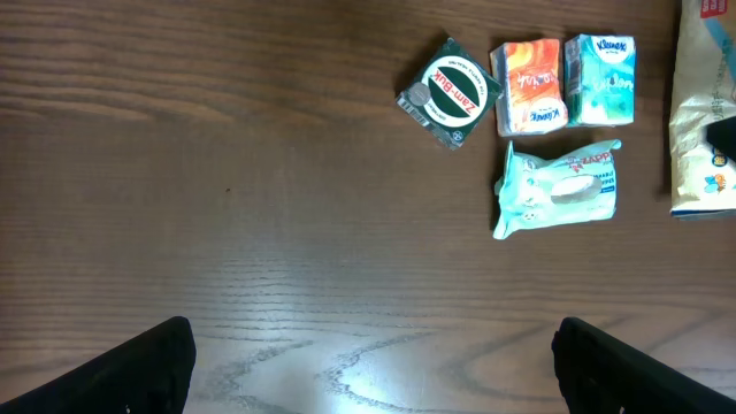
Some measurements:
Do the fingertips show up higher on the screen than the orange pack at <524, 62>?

No.

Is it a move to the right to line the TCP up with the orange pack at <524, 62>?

Yes.

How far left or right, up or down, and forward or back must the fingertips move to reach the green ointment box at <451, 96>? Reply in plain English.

You'd move 6.4 cm right, 2.1 cm up and 23.3 cm forward.

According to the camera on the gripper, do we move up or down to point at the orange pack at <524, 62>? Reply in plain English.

The answer is up.

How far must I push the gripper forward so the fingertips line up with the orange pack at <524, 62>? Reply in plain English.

About 24.8 cm, forward only.

